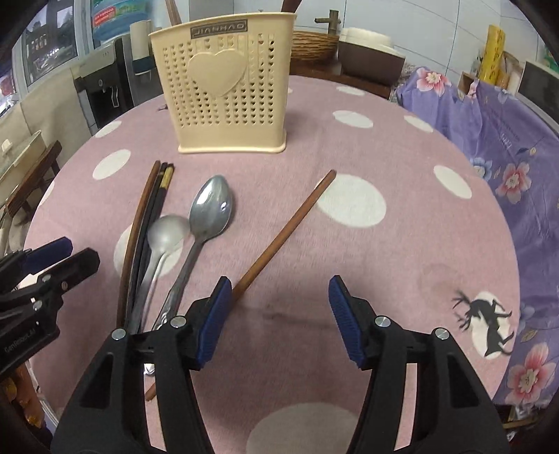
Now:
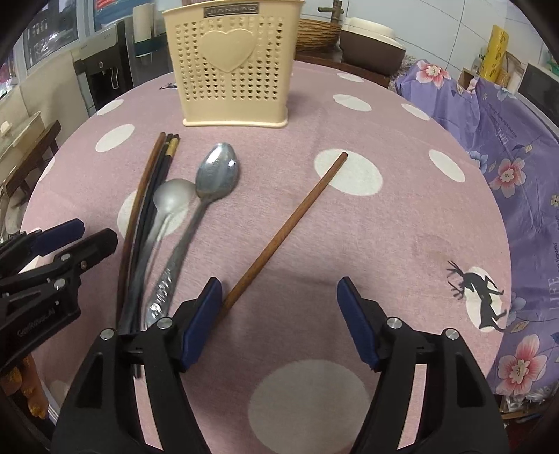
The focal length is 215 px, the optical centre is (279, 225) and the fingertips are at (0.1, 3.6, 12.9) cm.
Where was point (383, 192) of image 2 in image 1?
[386, 221]
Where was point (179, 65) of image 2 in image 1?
[169, 90]
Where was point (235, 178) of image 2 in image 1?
[230, 214]
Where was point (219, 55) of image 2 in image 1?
[210, 78]
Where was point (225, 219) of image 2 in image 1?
[220, 259]
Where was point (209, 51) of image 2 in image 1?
[198, 74]
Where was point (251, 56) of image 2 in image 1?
[243, 78]
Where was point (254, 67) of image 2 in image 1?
[247, 89]
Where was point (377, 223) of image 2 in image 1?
[380, 257]
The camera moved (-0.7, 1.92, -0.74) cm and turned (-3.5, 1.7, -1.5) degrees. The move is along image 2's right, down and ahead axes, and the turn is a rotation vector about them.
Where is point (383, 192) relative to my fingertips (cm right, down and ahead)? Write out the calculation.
Match in image 1: (386, 221)
Lens distortion: too large to triangulate
Depth by eye: about 18.9 cm
Right of the camera: about 10.0 cm
Down from the camera: about -3.1 cm
From the fingertips = (right, down, depth) - fingertips = (10.0, -3.1, 18.9) - (0.1, 3.6, 12.9) = (9.9, -6.7, 6.0) cm
Between the fingers? no
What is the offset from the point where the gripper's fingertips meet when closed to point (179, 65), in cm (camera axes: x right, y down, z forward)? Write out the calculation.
Match in image 1: (169, 90)
Lens distortion: too large to triangulate
Depth by eye: about 16.6 cm
Right of the camera: about -11.0 cm
Down from the camera: about -17.4 cm
From the fingertips = (right, down, depth) - fingertips = (-11.0, -17.4, 16.6) - (0.1, 3.6, 12.9) = (-11.1, -21.0, 3.7) cm
Between the fingers? no
